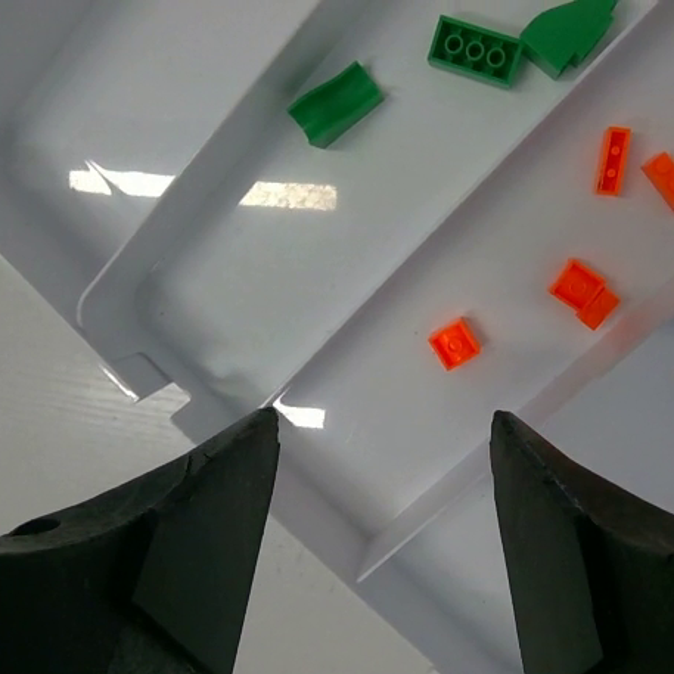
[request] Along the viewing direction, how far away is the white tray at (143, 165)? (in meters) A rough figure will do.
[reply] Looks like 0.25 meters.
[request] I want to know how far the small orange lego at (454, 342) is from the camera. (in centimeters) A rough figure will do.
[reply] I'd say 24 centimeters.
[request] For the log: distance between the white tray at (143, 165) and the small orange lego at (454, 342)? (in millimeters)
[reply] Around 153 millimeters.
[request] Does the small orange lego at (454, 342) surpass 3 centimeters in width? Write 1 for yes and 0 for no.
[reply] 0
